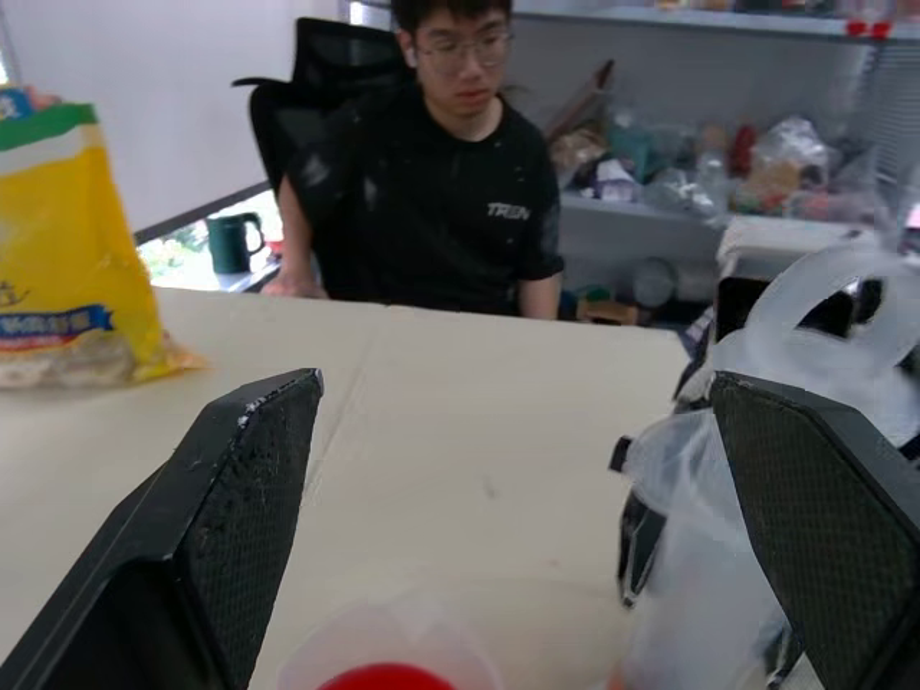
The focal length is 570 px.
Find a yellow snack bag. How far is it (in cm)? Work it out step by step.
Pixel: (78, 305)
Endpoints: (88, 106), (98, 384)
Size in pixels = sqrt((98 - 88)^2 + (384 - 106)^2) = 278 px
Actual size ≈ 24.1 cm
Distance from the camera = focal length * actual size / size in pixels = 570 * 24.1 / 278 = 49.4 cm
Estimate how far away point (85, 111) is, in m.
0.442
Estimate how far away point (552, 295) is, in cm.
115.8
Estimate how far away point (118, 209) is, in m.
0.478
